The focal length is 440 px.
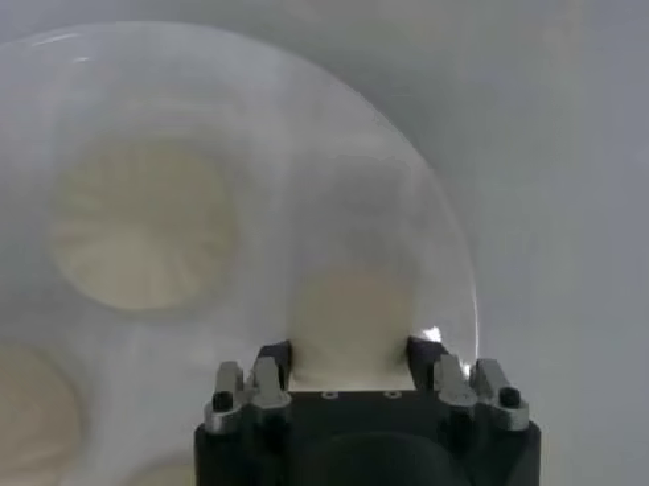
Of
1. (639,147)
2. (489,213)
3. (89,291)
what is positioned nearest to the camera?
(89,291)

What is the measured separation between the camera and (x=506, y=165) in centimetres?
28.8

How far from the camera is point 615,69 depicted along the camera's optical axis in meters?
0.31

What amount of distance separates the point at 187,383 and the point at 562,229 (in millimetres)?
263

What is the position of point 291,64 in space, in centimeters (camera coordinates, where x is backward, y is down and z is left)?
(-21.7, -8.8, 1.6)

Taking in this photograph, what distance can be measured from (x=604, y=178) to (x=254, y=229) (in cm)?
25.5

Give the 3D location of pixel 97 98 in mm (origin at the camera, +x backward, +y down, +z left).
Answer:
(-203, -66, 104)

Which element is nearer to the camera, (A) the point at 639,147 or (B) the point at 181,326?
(B) the point at 181,326

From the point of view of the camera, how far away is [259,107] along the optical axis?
22.4 centimetres

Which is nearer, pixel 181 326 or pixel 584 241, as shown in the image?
pixel 181 326

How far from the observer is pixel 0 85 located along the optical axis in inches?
7.42

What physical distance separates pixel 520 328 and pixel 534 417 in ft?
0.22

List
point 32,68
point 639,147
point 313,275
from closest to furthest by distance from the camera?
point 32,68 < point 313,275 < point 639,147

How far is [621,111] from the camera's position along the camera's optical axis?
313 mm

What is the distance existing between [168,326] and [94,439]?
6.4 centimetres

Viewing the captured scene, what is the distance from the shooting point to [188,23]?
231mm

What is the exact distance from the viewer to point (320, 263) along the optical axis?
0.802 ft

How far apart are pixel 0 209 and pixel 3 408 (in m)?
0.09

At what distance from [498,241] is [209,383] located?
0.20 metres

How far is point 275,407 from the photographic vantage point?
151 millimetres

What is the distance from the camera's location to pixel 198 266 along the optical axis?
0.746ft

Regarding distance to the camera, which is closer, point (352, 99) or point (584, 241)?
point (352, 99)

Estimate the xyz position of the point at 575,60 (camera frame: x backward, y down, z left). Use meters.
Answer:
(-0.301, -0.127, -0.175)
